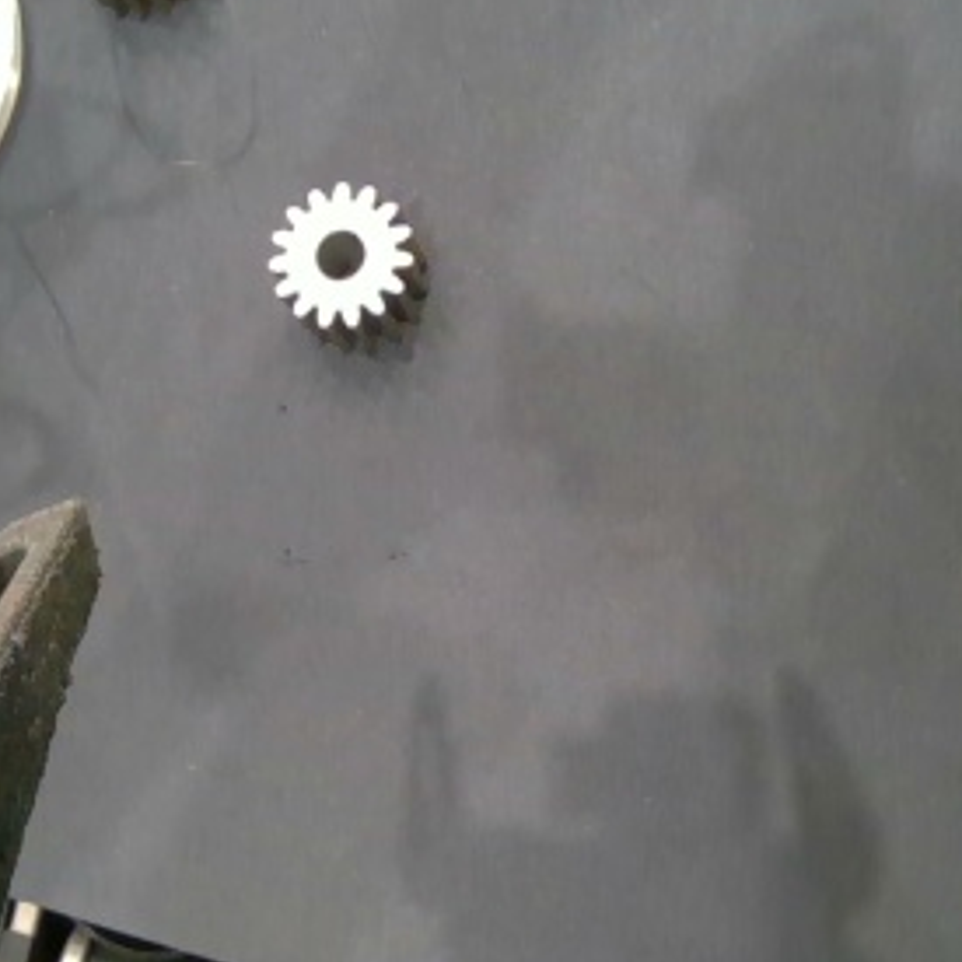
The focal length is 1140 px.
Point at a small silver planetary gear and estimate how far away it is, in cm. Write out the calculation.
Position in the image: (355, 267)
Endpoints: (293, 304), (411, 235)
Size in the image = sqrt((411 - 293)^2 + (304 - 235)^2) = 137 px
Real size: about 3.8 cm
Distance from the camera = focal length * real size / size in the image = 1140 * 3.8 / 137 = 31.6 cm
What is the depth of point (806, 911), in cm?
30.9
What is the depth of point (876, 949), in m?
0.305
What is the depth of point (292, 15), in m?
0.355
